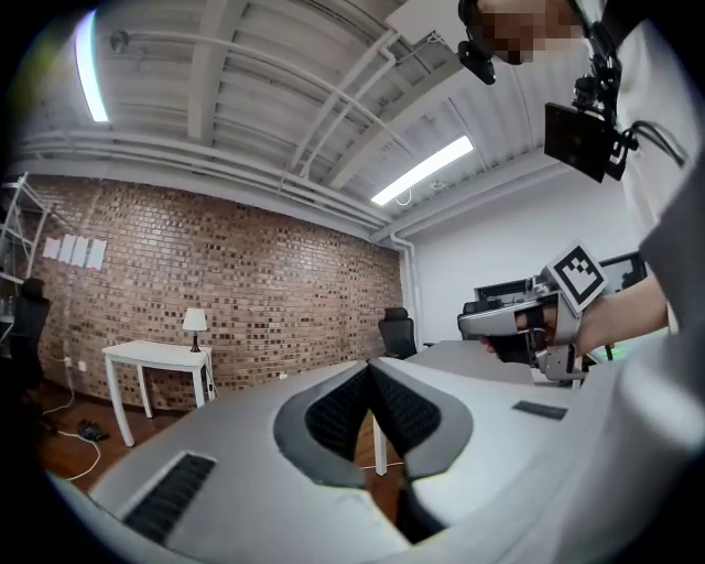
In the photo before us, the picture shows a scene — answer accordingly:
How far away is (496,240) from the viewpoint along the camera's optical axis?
1.932m

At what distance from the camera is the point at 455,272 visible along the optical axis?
236.3cm

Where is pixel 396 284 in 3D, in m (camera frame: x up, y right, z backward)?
(-0.133, 0.632, -3.061)

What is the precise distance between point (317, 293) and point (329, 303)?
8.33 inches

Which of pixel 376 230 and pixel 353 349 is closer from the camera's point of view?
pixel 353 349

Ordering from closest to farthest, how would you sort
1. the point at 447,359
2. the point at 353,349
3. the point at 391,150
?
the point at 447,359 → the point at 391,150 → the point at 353,349

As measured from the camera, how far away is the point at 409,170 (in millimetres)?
1335

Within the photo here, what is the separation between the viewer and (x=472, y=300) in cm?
214.4

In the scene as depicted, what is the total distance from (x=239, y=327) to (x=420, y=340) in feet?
8.383

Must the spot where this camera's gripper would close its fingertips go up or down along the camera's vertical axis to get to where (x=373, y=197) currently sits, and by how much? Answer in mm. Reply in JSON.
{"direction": "up", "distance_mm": 928}

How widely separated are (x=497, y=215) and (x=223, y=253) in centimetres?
345.6

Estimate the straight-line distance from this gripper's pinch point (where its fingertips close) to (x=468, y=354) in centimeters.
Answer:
134.2

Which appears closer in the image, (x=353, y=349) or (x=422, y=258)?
(x=353, y=349)

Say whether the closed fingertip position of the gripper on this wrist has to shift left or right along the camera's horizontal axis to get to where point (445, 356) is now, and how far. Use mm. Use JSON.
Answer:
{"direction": "right", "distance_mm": 607}

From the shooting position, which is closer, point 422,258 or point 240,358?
point 240,358

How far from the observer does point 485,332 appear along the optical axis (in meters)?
0.169

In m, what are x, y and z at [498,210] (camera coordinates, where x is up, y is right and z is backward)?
(0.961, 1.956, -1.897)

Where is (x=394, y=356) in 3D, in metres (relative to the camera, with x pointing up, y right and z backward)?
(-0.763, 0.316, -1.503)

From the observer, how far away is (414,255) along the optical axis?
9.033 ft

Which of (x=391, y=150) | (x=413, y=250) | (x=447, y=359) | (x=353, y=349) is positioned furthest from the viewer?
(x=413, y=250)

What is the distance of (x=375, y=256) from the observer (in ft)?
9.316

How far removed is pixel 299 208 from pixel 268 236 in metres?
0.578

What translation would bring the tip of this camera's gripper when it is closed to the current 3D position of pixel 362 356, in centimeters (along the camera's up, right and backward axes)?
(-109.4, 0.4, -217.1)

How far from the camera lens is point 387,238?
2.826 meters

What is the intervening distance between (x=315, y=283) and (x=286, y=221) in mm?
859

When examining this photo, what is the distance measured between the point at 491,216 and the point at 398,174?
4.873ft

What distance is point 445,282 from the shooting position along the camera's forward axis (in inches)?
97.12
